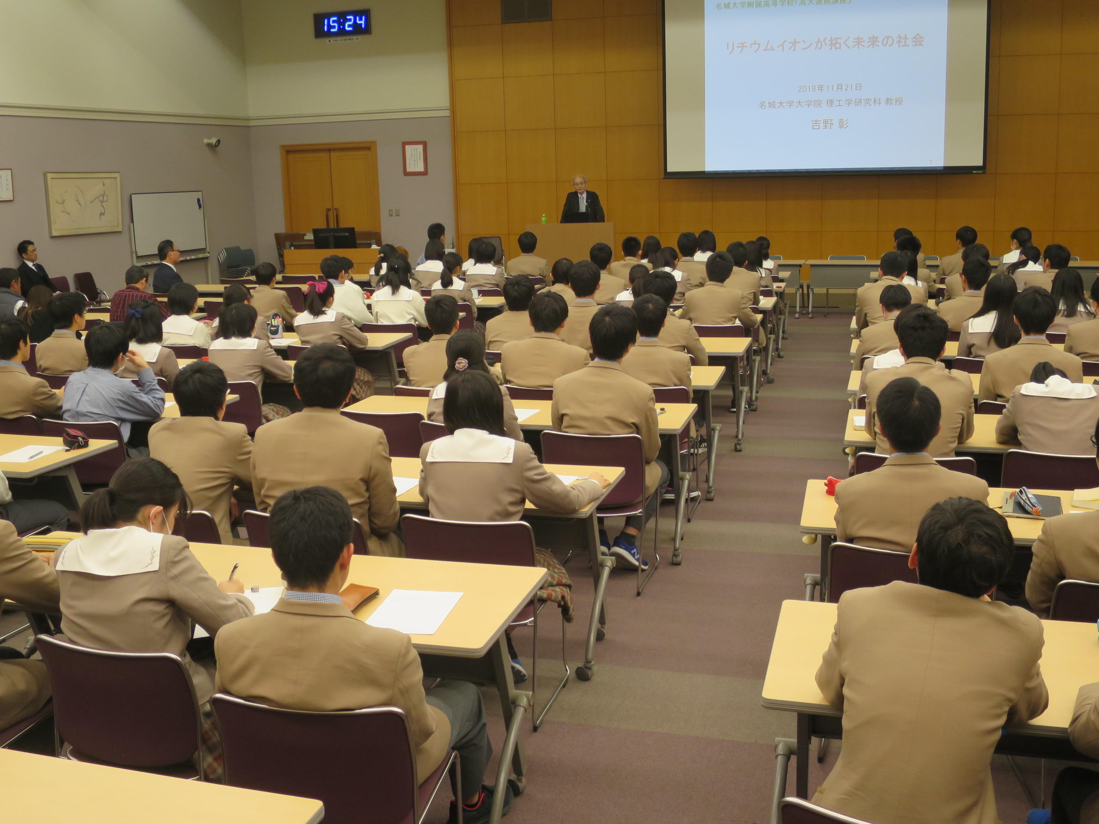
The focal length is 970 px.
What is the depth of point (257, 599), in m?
2.596
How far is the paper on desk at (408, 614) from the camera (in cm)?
250.4
